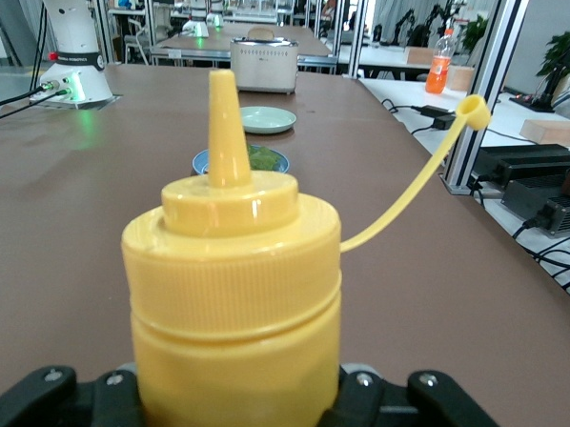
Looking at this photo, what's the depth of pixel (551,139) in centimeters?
The camera is 108.6 centimetres from pixel (551,139).

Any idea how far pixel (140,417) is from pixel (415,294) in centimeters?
approx 44.7 centimetres

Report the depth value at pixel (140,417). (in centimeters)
About 9.0 centimetres.

